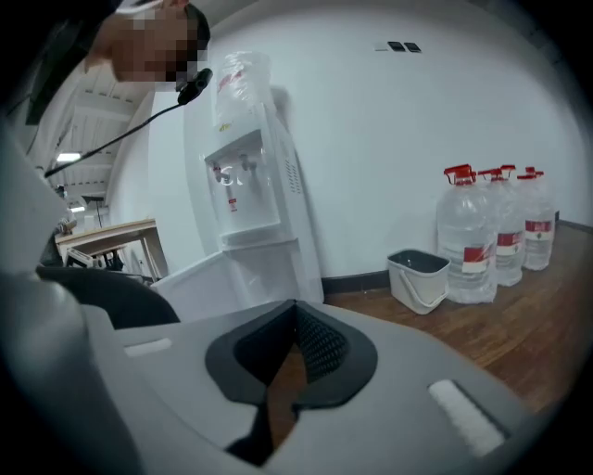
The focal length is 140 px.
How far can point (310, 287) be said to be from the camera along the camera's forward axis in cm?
49.0

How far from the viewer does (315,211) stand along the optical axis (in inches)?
25.14

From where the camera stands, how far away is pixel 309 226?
639mm

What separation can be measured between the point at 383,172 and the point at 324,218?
33.9cm

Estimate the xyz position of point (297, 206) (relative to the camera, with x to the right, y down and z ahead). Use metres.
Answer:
(0.001, -0.104, 0.494)

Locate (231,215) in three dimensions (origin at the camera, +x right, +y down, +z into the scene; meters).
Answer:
(-0.229, -0.068, 0.454)

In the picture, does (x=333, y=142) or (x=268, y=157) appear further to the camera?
(x=333, y=142)

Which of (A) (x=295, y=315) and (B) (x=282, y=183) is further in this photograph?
(B) (x=282, y=183)

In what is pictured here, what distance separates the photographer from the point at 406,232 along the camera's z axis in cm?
55.3

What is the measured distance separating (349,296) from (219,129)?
0.893 meters

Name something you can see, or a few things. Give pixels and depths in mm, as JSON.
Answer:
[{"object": "dispenser", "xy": [246, 195], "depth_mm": 425}]

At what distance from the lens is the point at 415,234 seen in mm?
541

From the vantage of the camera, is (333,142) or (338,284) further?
(338,284)

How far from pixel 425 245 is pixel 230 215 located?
0.859 metres

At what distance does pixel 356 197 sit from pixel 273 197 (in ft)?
1.260

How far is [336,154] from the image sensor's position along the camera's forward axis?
56.6 centimetres

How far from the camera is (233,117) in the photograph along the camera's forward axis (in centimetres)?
35.2

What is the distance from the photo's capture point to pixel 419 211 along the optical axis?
518 mm
